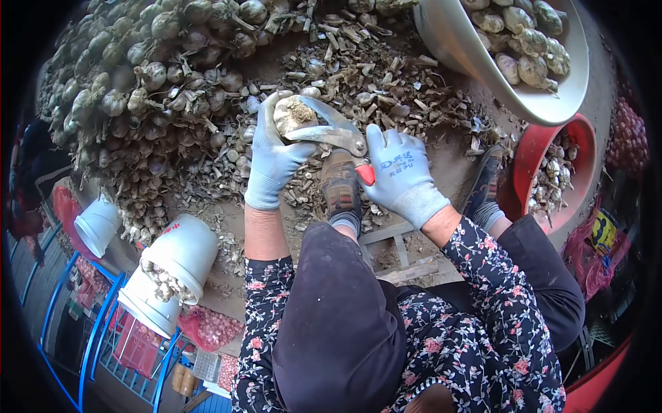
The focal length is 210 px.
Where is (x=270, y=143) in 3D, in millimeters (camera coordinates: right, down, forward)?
(-74, -84, 237)

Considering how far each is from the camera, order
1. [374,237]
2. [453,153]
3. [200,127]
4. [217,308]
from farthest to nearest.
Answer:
[217,308] > [374,237] > [453,153] > [200,127]

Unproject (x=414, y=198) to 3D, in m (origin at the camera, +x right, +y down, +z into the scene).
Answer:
(0.108, -0.020, 0.261)

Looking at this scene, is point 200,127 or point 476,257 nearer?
point 476,257

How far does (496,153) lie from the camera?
383mm

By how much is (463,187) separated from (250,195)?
51.8 centimetres

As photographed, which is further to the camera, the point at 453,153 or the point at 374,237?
the point at 374,237

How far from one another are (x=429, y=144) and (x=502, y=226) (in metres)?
0.262

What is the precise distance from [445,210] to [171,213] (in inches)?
33.47

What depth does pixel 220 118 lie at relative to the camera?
0.410 meters

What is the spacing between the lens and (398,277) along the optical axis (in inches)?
17.85

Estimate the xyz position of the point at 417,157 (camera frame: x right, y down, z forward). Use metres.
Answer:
(0.116, -0.076, 0.265)

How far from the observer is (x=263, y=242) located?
290 mm

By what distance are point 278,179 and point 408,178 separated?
6.60 inches

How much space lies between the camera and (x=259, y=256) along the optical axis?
0.295 metres

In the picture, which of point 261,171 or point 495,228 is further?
point 495,228

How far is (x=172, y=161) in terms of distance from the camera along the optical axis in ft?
1.548

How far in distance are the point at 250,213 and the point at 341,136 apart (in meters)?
0.160

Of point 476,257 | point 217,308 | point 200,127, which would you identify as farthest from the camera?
point 217,308

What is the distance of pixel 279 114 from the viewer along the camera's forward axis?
0.231m

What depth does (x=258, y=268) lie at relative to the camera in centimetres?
30.0

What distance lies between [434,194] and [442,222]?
39 millimetres

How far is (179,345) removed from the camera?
2384 mm
